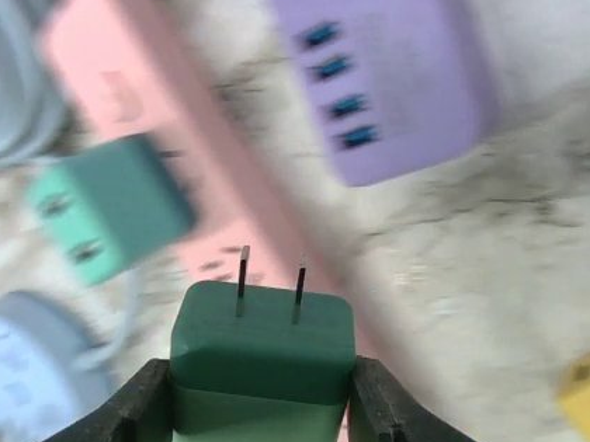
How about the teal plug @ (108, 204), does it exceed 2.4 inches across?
No.
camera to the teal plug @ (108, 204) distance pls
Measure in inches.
7.8 inches.
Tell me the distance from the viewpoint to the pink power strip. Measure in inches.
8.6 inches.
